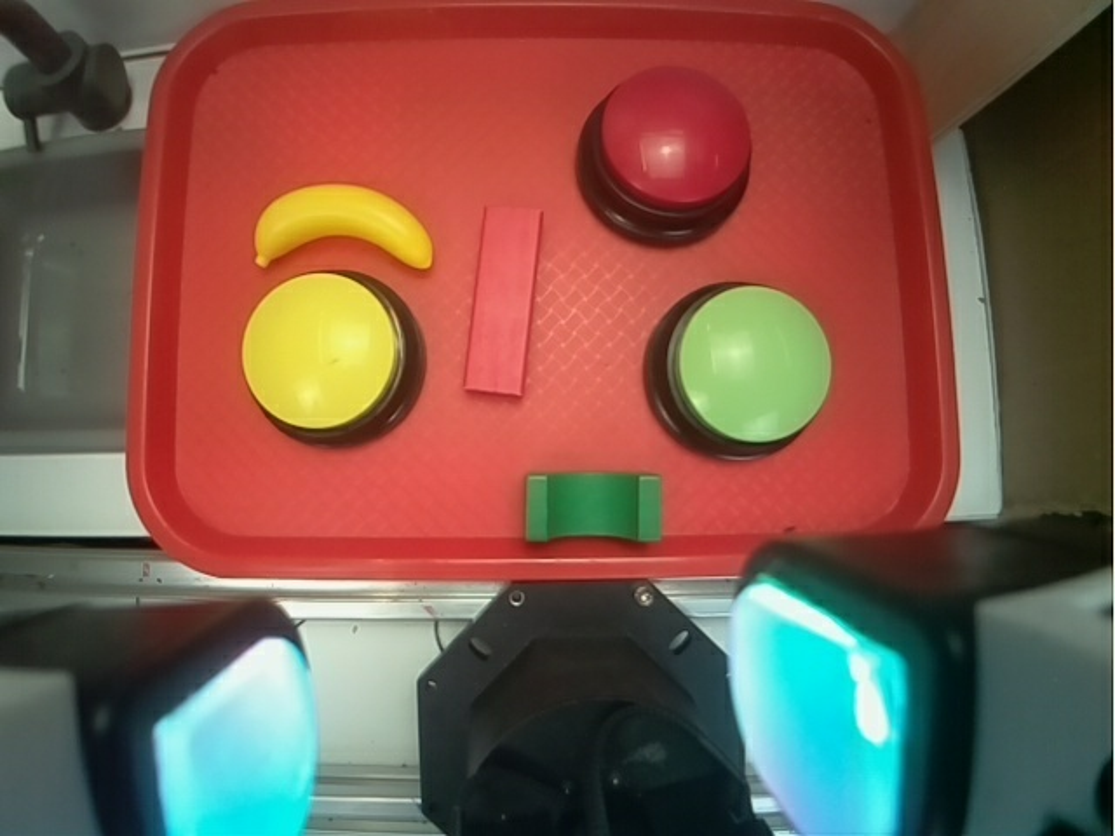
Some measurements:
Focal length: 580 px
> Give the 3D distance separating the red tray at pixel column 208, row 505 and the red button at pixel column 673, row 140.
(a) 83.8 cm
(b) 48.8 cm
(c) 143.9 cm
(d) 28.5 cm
(d)
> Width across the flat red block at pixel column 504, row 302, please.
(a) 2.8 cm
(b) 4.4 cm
(a)
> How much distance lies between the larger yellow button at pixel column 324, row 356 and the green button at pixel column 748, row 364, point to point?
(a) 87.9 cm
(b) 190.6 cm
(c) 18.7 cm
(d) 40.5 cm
(c)
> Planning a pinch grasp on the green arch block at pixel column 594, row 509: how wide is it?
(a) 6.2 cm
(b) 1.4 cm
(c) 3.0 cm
(c)
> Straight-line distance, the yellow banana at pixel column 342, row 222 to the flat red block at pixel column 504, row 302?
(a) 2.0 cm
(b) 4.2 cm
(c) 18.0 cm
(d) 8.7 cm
(d)
